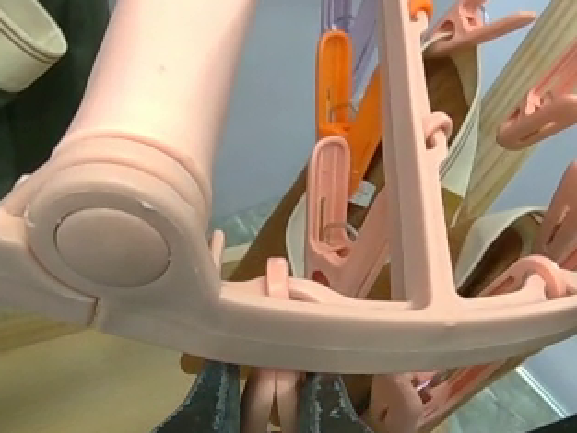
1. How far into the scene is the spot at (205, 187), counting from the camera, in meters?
Around 0.109 meters.
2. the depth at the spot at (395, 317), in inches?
Depth: 4.8 inches.
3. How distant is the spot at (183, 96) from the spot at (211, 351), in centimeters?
Around 4.1 centimeters.
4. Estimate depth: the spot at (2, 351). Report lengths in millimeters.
536 millimeters.
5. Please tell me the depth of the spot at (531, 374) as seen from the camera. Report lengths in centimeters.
Roughly 82.6 centimeters from the viewpoint.
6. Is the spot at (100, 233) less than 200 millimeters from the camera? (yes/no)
Yes
